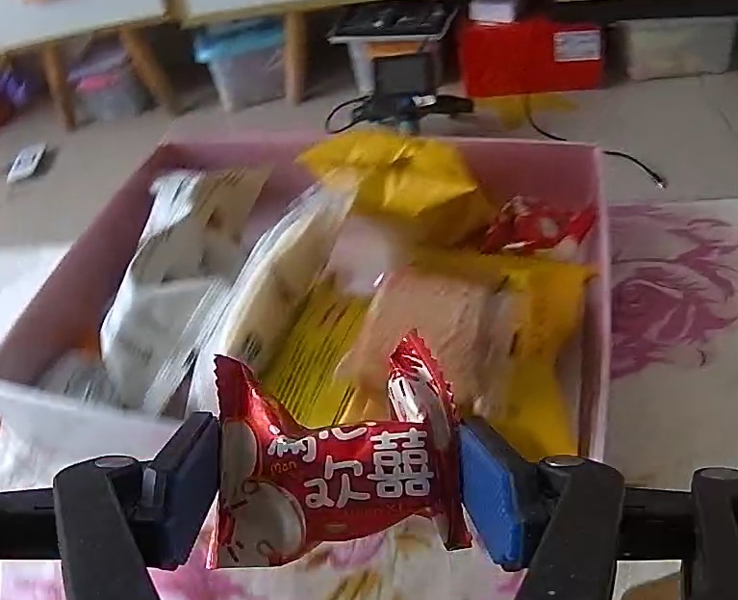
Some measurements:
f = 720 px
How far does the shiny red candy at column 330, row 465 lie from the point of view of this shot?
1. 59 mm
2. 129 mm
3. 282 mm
2
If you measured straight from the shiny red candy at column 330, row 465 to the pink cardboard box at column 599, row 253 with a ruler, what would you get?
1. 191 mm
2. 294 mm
1
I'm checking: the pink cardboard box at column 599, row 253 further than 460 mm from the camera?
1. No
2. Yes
1
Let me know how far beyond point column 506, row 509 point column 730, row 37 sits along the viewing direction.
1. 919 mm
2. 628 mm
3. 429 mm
1
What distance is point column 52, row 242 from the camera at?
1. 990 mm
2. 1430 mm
1
